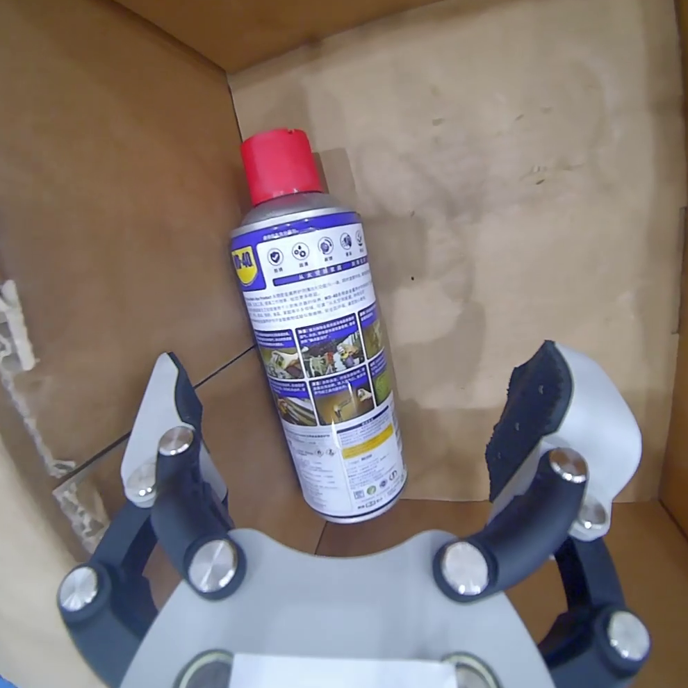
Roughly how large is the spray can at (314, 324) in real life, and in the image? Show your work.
Physical span ≈ 19.3 cm
Edge pixels: (271, 130), (358, 521)
Apparent span = √((358 − 271)² + (521 − 130)²) = 401 px
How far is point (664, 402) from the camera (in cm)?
17.7
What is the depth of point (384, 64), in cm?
15.7
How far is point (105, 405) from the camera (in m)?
0.096
